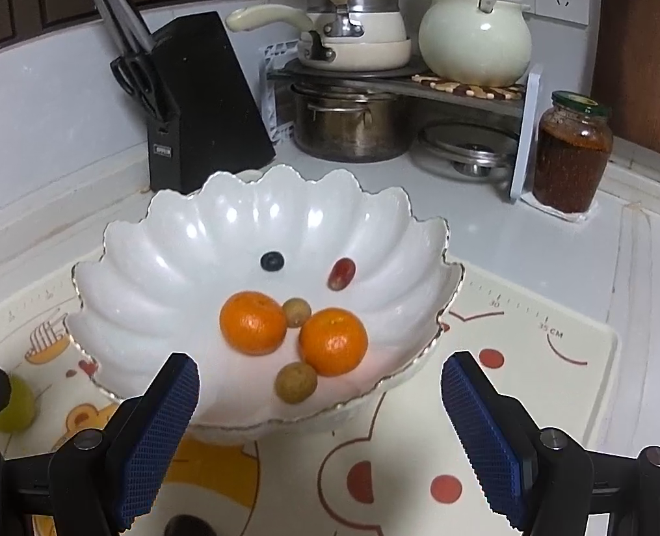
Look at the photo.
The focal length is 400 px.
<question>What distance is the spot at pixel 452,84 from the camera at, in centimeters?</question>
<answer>Approximately 46.5cm.</answer>
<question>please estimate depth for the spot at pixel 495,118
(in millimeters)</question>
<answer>Approximately 594mm.</answer>
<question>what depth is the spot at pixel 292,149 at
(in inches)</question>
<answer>The spot at pixel 292,149 sits about 24.9in away.</answer>
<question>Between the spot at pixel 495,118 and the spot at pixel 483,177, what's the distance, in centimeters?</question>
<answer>Estimated: 13.5cm.</answer>
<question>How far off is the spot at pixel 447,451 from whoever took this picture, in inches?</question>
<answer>Close to 8.9in.</answer>
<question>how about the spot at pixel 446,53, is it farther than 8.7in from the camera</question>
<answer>yes</answer>
